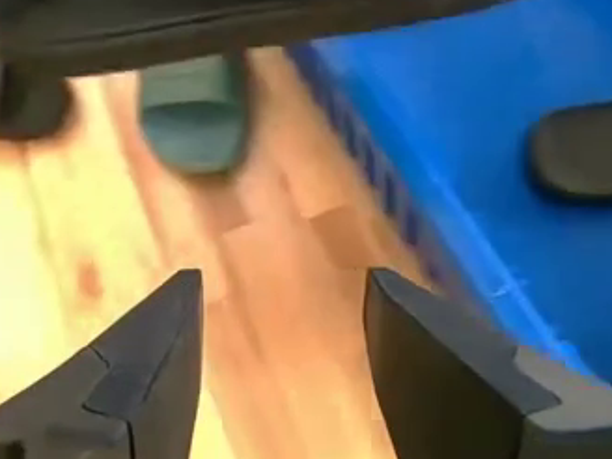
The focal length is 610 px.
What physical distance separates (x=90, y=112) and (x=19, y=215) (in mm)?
124

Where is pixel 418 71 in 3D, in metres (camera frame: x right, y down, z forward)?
(0.102, -0.145, 0.567)

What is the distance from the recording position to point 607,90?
53.7cm

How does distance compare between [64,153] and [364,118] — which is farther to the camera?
[64,153]

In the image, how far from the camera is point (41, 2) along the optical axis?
21.9cm

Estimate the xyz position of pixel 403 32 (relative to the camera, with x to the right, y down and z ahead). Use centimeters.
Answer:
(9.2, -18.8, 58.4)

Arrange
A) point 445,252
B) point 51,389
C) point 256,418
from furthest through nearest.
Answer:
1. point 256,418
2. point 445,252
3. point 51,389

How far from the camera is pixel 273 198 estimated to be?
0.537 meters

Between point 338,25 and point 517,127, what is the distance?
34.8 cm

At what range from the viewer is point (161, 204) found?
0.540 metres

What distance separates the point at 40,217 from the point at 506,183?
409mm

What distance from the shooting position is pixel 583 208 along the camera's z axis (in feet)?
1.642

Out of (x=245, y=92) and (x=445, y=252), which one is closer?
(x=445, y=252)

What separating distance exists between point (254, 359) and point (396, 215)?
16.0 cm

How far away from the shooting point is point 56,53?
0.698ft

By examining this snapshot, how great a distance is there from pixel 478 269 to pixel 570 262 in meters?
0.225

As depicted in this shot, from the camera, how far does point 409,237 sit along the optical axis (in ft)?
1.615

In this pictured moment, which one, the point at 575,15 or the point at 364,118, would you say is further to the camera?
the point at 575,15

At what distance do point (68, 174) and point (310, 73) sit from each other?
24.7cm

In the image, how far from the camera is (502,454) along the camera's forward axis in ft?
0.219

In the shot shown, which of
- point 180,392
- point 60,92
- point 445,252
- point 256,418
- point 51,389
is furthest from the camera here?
point 60,92

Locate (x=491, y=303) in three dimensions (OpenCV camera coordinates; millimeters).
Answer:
(83, 33, 292)

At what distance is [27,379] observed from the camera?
1.578ft
